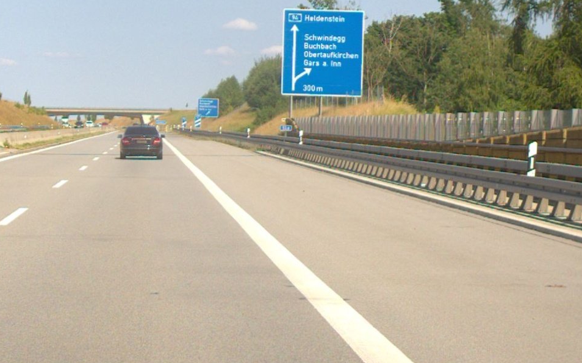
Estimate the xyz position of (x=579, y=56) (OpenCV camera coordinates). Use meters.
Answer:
(9.02, -3.87, 65.95)

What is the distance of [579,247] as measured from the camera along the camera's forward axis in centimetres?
2554

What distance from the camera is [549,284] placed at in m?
19.7

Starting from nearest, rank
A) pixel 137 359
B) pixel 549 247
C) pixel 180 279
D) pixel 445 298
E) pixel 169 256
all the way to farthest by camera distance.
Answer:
pixel 137 359 < pixel 445 298 < pixel 180 279 < pixel 169 256 < pixel 549 247

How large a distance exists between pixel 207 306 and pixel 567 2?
50581 millimetres

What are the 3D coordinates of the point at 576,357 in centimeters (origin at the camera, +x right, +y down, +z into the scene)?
(186, 113, 1376)

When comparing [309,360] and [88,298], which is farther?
[88,298]

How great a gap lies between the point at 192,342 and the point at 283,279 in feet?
18.9

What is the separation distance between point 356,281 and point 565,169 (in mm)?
14264

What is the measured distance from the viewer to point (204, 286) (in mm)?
19032

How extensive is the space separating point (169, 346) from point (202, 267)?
737 centimetres

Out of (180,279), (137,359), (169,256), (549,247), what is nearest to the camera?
(137,359)

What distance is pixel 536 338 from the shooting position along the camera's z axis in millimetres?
14735

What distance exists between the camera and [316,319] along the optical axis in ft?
52.4

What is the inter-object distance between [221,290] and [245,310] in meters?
1.91

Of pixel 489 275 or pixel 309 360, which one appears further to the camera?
pixel 489 275

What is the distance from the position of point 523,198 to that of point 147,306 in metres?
21.8

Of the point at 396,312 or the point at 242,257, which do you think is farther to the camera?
the point at 242,257

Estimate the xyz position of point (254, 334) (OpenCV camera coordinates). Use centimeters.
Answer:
(-26, 108, 1487)

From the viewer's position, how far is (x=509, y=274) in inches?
817

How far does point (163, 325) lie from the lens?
1535 centimetres

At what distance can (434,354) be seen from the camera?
13681 millimetres

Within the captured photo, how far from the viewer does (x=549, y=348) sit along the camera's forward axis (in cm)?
1413
